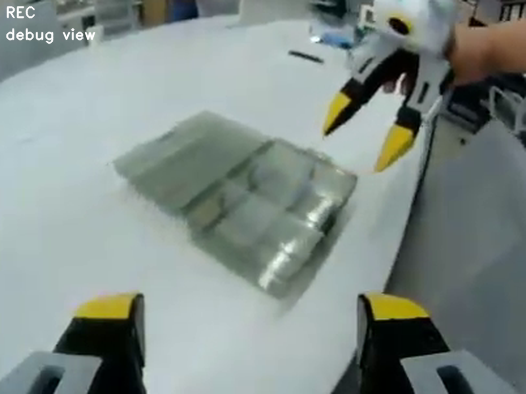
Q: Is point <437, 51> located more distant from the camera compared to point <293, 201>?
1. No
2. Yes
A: 1
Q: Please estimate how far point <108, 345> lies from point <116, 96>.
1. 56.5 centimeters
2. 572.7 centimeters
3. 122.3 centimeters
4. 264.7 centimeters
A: 1
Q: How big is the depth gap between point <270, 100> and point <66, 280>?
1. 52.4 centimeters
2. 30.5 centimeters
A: 2
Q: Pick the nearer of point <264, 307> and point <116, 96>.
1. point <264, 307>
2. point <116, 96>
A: 1
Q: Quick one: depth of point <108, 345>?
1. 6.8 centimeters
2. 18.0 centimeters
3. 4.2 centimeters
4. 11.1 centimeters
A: 1
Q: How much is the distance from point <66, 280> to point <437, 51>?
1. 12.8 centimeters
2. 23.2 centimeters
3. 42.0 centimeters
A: 3
